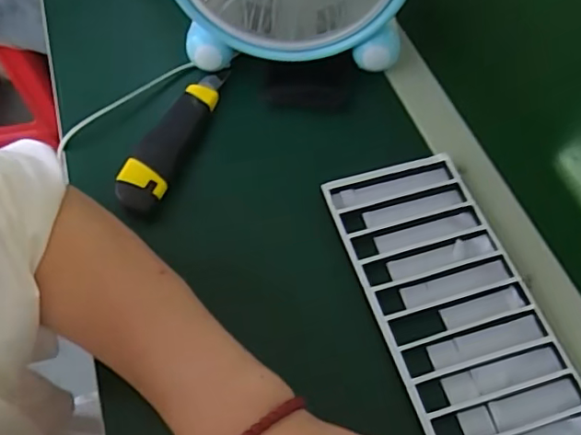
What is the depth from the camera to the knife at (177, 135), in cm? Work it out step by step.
Edges: (223, 71), (129, 212)
Actual size across the view ≈ 14.6 cm
Size in the image = √((223 - 129)² + (212 - 71)²) = 169 px
Focal length ≈ 570 px
Distance = focal length · actual size / size in the image = 570 · 14.6 / 169 = 49.2 cm
